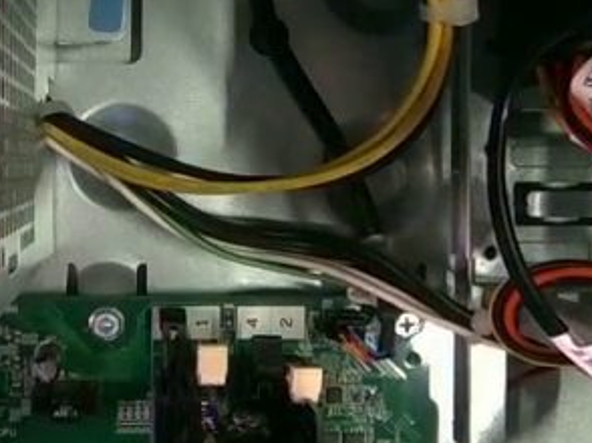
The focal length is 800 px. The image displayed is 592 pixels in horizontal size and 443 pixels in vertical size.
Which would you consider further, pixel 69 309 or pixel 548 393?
pixel 548 393

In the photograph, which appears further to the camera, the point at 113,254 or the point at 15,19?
the point at 113,254

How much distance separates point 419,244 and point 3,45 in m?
0.129

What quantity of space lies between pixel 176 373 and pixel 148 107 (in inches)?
2.59

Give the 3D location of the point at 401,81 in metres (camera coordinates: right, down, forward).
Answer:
(0.027, -0.037, 0.211)

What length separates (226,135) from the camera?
0.203m

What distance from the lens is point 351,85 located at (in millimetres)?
209

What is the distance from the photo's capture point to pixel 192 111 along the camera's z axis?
201mm

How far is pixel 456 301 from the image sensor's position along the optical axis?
0.215 m

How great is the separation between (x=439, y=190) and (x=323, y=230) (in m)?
0.032

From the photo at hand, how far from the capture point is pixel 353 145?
210 millimetres

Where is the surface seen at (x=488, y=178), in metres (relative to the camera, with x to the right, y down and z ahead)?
(0.033, -0.008, 0.147)

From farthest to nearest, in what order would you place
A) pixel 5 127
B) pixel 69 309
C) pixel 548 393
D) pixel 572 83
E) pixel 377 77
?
pixel 548 393 > pixel 377 77 > pixel 69 309 > pixel 572 83 > pixel 5 127

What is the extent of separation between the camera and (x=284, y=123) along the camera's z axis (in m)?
0.205

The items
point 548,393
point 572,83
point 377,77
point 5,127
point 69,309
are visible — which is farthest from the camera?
point 548,393

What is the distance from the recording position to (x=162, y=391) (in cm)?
19.2

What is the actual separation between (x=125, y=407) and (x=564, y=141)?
0.129 metres

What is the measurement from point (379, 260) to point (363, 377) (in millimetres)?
30

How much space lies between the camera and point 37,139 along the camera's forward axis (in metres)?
0.161

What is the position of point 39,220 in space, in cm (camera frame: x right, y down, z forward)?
(-5.4, 0.0, 16.3)

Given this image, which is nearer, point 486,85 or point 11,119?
point 11,119

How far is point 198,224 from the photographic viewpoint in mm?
184

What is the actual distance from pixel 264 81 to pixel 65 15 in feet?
0.175
